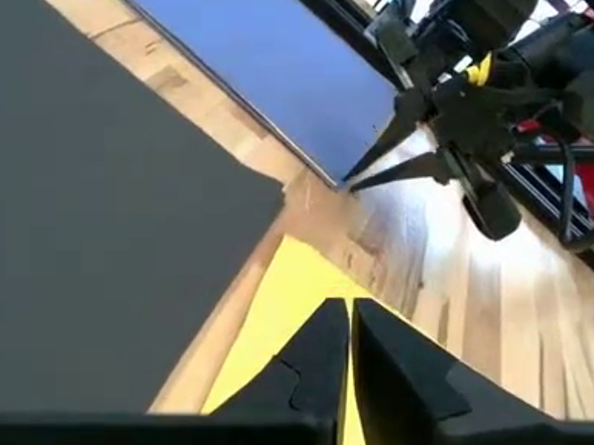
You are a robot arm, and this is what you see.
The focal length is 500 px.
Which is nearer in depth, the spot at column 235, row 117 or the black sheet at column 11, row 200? The black sheet at column 11, row 200
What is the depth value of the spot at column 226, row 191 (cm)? 33.0 cm
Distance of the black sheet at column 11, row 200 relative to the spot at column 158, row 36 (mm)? 203 mm
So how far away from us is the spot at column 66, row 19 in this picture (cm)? 33.6 cm
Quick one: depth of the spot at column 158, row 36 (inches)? 15.3 in
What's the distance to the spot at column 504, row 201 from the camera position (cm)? 37.5 cm
